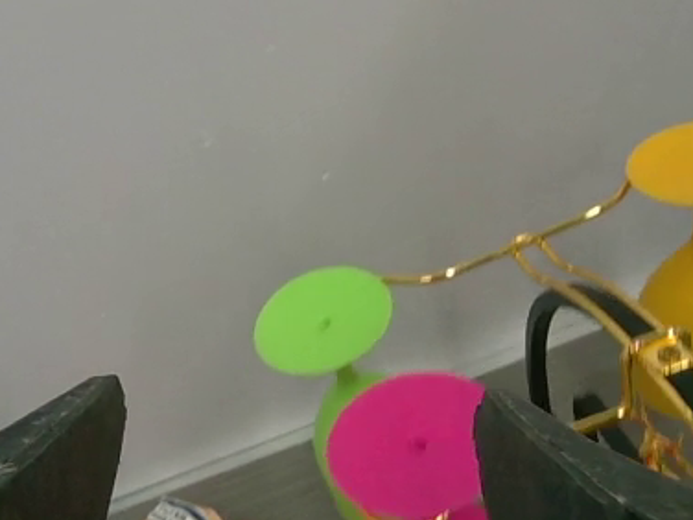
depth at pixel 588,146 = 56.5 cm
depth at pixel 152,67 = 44.0 cm
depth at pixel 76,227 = 48.5 cm
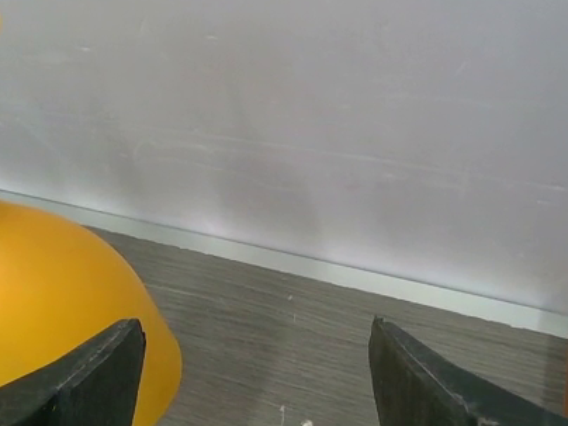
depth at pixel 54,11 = 34.9 cm
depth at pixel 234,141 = 37.3 cm
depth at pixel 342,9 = 27.7 cm
